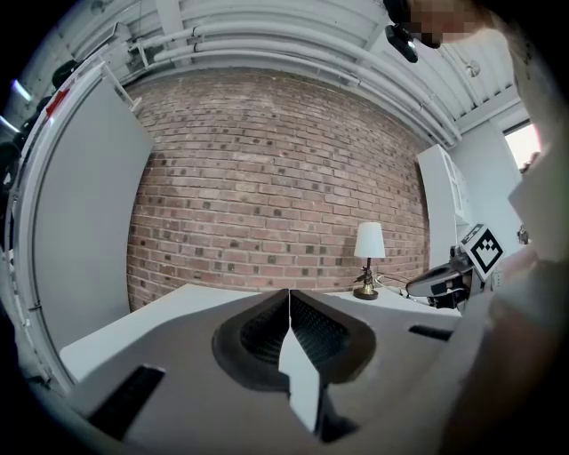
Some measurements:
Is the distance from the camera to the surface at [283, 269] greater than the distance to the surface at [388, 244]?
no
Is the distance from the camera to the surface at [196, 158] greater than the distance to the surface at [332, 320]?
yes
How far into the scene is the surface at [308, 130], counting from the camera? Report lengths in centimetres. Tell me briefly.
Roughly 76.0 centimeters from the viewpoint.
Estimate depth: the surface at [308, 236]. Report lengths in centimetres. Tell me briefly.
It's 68.2 centimeters away.
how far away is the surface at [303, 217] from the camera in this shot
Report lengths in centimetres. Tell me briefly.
Maybe 68.8 centimeters.
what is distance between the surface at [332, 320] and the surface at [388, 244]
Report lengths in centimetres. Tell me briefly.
Roughly 99.8 centimeters.
